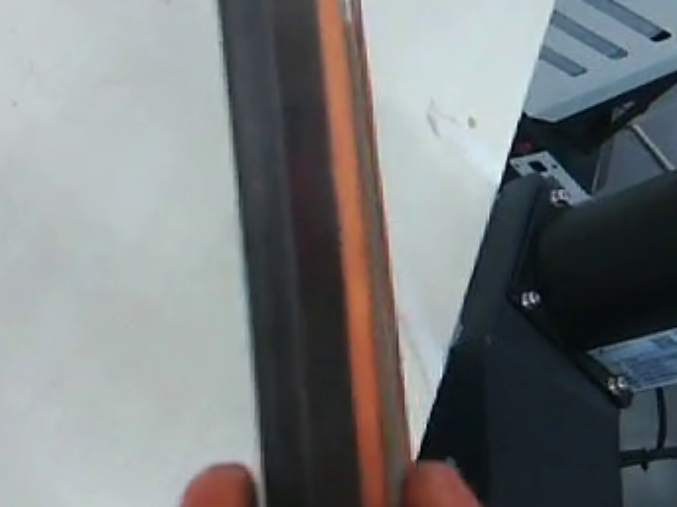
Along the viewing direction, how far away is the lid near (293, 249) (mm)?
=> 97
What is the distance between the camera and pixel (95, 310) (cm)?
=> 33.1
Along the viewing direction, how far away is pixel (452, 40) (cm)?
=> 53.3
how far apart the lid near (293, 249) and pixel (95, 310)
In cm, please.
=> 24.8
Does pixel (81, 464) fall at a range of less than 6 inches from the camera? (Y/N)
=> N.
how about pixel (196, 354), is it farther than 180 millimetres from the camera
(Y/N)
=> Y.
